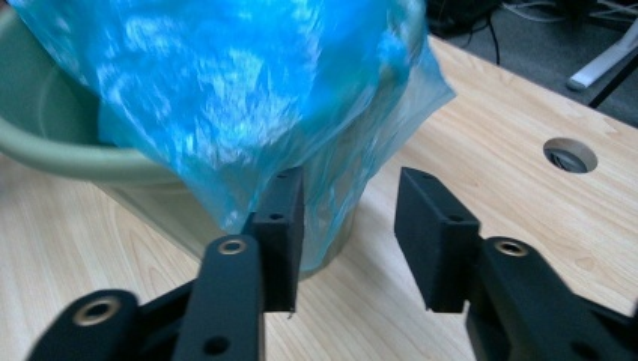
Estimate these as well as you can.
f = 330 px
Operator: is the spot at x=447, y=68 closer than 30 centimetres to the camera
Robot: no
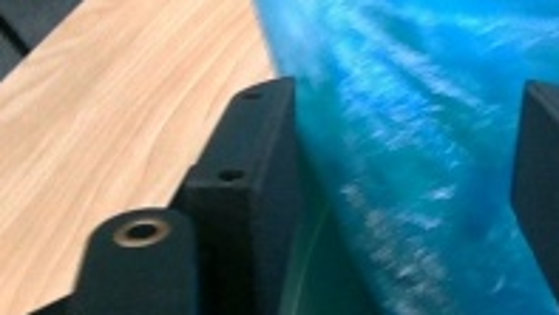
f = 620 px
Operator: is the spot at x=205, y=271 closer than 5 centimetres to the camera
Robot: no
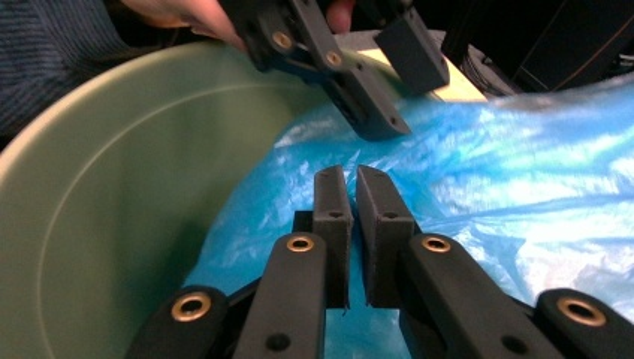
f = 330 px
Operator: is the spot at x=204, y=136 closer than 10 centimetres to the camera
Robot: no
